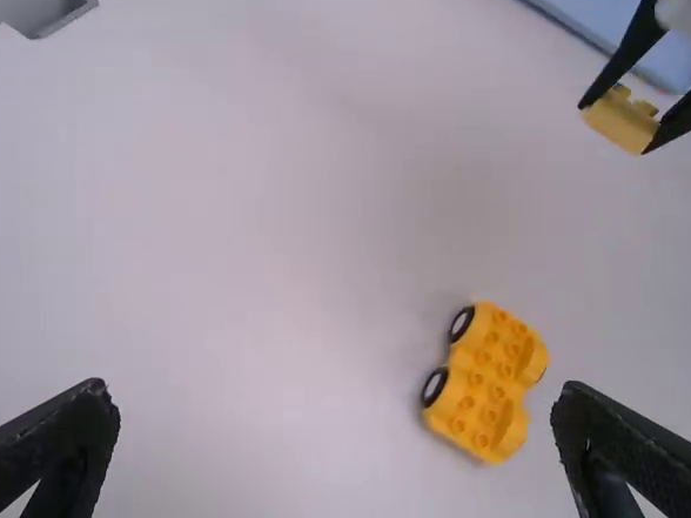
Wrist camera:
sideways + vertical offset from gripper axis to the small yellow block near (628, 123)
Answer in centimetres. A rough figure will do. Move the gripper 14 centimetres right and 3 centimetres up.
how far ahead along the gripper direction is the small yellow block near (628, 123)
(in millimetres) The small yellow block near (628, 123): 153 millimetres.
